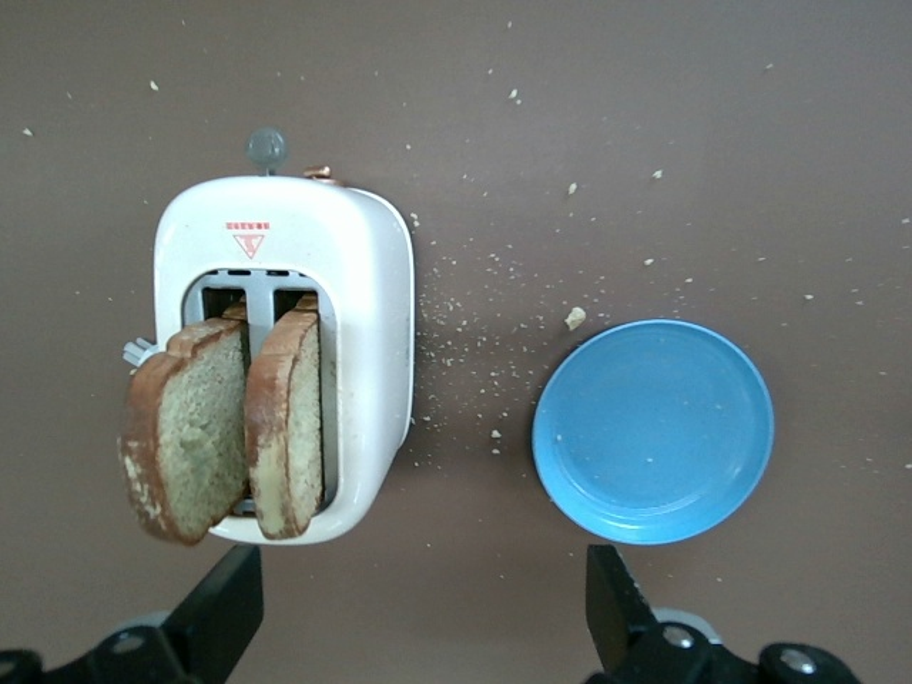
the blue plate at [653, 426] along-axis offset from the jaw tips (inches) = 12.1
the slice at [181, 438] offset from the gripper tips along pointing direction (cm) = 10.4
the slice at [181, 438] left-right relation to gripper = left
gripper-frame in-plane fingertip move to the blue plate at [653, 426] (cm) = right: 17.5, down: 3.2
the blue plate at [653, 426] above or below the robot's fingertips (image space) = above
